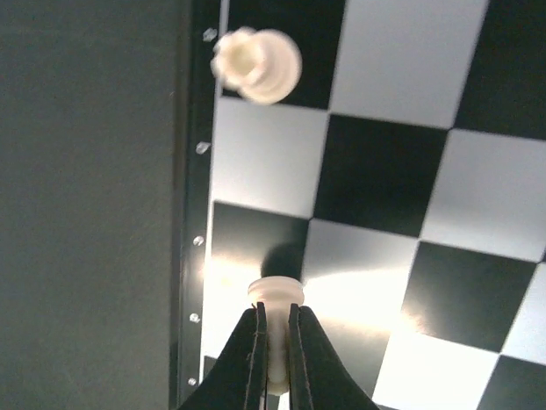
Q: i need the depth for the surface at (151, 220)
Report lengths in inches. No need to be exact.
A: 5 inches
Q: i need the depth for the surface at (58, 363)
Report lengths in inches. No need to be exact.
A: 7 inches
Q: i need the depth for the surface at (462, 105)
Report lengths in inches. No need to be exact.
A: 3 inches
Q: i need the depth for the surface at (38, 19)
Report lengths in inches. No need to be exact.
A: 5 inches
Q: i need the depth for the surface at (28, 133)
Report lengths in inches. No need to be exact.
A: 5 inches
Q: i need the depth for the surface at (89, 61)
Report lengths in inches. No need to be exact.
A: 5 inches
